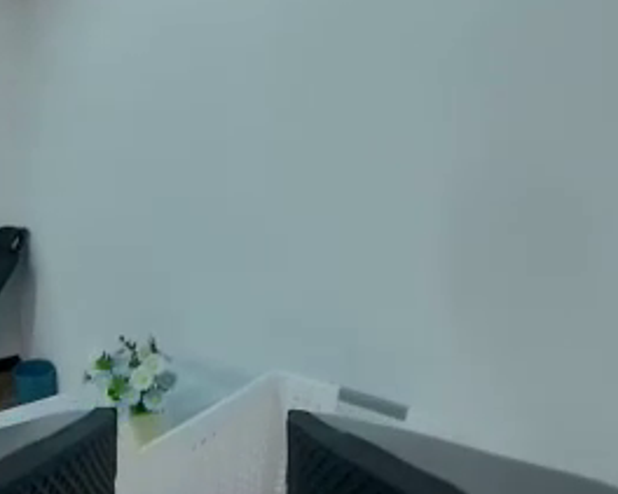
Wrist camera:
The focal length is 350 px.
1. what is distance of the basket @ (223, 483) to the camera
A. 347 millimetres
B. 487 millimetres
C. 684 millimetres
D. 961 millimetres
A.
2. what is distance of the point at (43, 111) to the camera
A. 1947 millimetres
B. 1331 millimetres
B.
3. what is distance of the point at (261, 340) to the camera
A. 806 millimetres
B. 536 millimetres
A.
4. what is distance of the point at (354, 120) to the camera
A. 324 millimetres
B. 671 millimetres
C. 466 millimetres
B.
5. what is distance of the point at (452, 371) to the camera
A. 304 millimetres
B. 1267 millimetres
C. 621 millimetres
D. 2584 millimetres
C.
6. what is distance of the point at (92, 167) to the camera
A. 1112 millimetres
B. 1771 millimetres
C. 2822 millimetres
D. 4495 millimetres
A.
